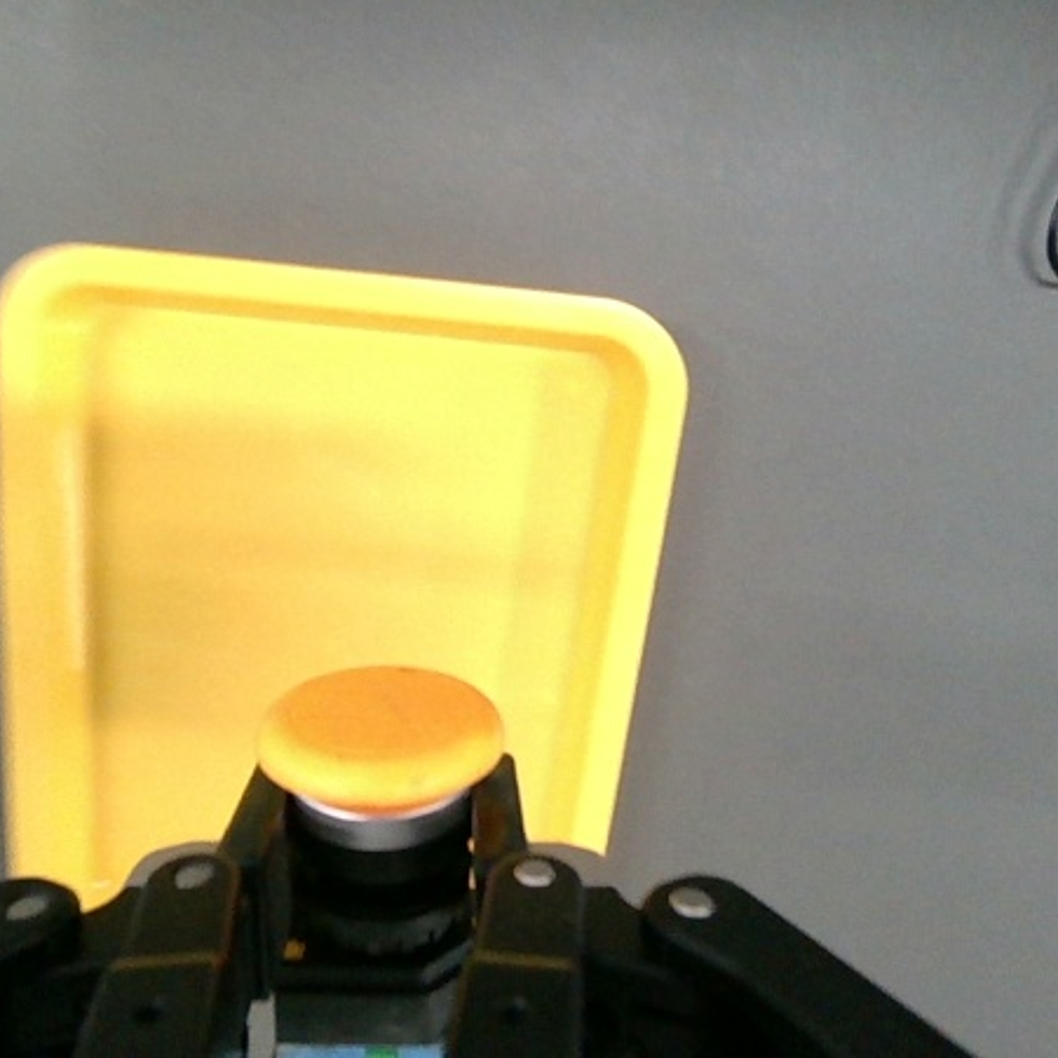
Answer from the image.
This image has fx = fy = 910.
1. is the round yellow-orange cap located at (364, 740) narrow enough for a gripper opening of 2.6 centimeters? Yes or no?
No
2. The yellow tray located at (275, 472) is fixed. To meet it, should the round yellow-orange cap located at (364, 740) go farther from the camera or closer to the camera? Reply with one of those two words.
Farther
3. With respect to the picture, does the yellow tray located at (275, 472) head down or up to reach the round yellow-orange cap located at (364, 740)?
Down
